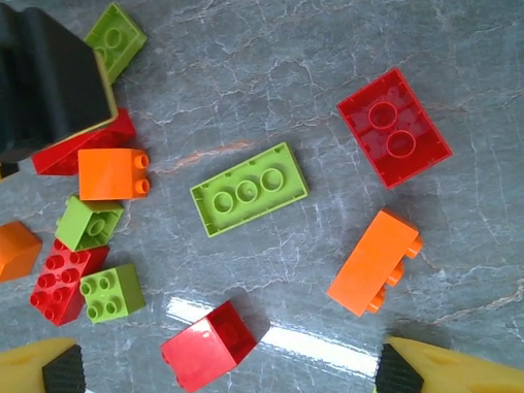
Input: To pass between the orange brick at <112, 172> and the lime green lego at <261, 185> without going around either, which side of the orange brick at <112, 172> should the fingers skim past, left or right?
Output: right
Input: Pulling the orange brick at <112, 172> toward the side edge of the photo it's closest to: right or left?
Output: left
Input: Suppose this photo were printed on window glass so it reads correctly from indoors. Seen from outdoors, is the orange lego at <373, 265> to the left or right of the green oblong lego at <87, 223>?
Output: left
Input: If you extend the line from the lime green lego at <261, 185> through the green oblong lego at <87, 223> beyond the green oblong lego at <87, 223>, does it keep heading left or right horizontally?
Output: left
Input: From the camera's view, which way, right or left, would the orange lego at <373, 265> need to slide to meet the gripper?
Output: left
